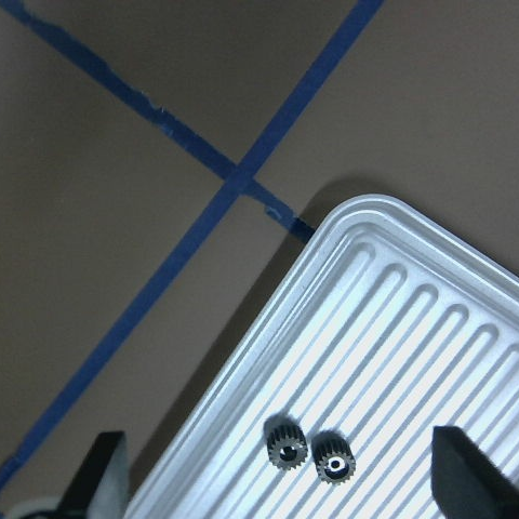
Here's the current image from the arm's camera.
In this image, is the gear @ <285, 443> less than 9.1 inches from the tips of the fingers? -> yes
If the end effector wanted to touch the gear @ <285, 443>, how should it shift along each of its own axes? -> 0.5 inches to the right / 2.0 inches down / 4.0 inches forward
